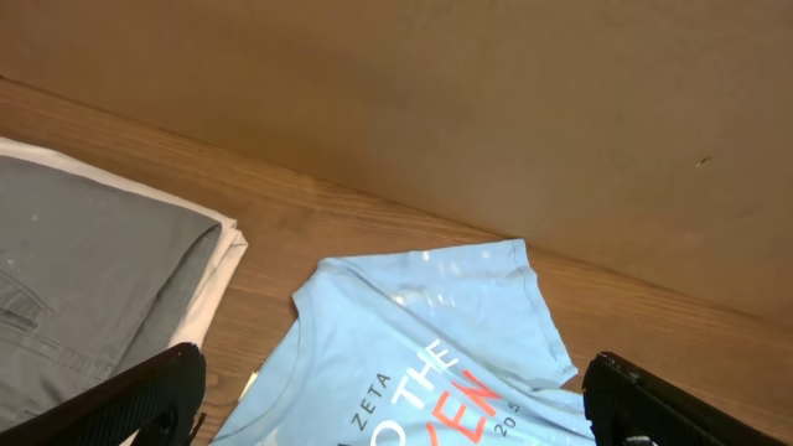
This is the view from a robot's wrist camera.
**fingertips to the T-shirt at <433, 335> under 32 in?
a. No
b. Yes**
b. Yes

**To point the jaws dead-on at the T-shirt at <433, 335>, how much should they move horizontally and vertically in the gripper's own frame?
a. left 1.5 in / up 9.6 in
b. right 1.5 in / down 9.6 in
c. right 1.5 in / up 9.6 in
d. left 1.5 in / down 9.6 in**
b. right 1.5 in / down 9.6 in

